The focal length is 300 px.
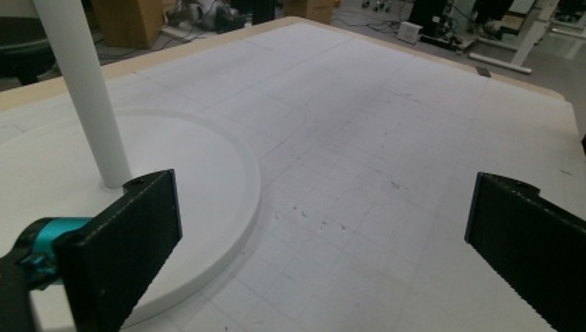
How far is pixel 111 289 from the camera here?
6.3cm

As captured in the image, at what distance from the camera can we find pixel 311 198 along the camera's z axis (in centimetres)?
24.2

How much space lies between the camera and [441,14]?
106.03 inches

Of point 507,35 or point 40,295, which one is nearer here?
point 40,295

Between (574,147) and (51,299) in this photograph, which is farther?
(574,147)

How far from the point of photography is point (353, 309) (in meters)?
0.17

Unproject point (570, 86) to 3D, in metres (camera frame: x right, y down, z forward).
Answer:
(2.246, -0.647, 2.419)

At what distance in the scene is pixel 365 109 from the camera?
14.82 inches

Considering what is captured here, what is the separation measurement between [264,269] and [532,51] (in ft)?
13.68

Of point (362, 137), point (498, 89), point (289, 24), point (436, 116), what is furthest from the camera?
point (289, 24)

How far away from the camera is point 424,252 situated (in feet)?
0.70

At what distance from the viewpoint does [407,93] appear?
0.43 m

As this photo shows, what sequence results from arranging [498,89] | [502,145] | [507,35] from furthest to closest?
[507,35], [498,89], [502,145]

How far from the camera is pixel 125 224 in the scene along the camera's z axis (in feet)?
0.23

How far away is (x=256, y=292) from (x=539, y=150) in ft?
1.21

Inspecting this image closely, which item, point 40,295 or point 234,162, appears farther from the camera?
point 234,162

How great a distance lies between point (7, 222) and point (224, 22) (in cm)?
254.0

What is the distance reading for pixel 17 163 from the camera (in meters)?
0.22

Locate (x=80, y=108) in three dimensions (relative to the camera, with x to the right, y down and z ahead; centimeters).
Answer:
(-12.4, -3.4, 17.3)

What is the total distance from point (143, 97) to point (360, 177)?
25.3 centimetres

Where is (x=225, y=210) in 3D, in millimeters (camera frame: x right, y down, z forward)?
(-47, 31, 208)

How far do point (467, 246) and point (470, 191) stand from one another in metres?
0.07

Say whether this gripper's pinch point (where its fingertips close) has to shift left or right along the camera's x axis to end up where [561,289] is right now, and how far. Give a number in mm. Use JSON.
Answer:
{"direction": "right", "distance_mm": 42}

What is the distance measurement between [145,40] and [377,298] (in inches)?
93.06

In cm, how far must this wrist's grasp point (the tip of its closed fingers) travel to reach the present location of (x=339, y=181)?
15.2

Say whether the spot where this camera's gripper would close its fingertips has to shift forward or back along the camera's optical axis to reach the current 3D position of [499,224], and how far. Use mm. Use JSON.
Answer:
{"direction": "back", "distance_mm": 43}

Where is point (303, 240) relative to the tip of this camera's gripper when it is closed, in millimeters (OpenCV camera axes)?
(-3, 44, 95)
